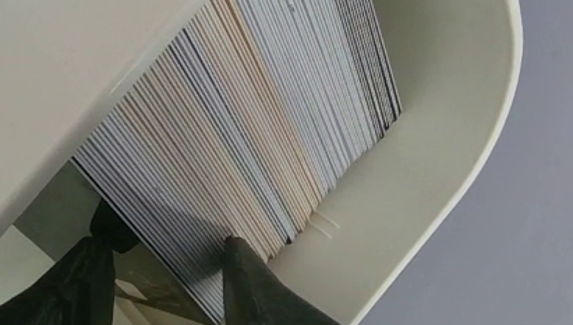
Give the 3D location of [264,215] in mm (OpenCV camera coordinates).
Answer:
(-6, 14, 159)

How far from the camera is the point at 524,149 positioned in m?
0.315

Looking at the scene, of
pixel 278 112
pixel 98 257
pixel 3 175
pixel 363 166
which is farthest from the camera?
pixel 363 166

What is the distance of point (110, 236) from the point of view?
0.135m

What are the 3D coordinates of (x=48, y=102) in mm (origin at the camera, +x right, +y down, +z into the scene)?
(-35, -9, 86)

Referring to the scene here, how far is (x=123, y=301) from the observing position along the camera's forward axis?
0.547ft

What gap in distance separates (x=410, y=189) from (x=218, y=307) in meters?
0.060

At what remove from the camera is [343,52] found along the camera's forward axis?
0.500 ft

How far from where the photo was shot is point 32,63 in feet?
0.302

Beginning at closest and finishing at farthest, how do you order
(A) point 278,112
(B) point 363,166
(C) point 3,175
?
(C) point 3,175 < (A) point 278,112 < (B) point 363,166

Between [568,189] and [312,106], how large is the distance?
0.627ft

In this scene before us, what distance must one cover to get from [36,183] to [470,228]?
27.1cm

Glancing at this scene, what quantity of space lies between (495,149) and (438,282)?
0.236ft

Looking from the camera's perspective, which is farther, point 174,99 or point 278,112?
point 278,112

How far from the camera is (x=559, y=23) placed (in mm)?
320

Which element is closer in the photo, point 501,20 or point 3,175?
point 3,175

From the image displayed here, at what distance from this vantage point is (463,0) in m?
0.151

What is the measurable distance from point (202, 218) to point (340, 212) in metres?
0.042

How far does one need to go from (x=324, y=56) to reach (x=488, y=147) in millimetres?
49

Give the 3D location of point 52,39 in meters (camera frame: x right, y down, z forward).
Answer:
(-0.038, -0.020, 0.093)

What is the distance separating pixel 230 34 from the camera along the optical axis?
0.128 metres

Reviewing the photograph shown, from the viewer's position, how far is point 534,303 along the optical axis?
29.5 centimetres

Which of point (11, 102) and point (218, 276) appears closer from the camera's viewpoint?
point (11, 102)
